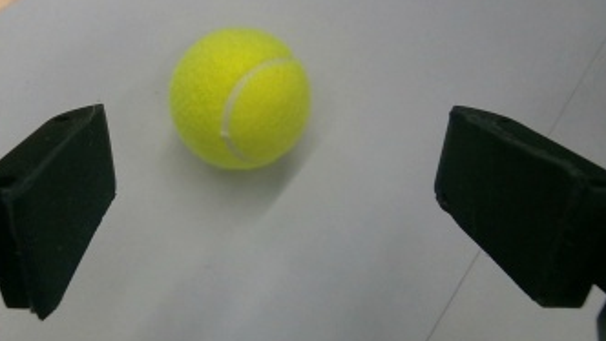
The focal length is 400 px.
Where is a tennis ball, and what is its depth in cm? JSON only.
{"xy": [240, 84], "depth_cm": 15.9}
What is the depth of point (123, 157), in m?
0.208
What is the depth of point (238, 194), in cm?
20.6
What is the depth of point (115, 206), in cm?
19.7
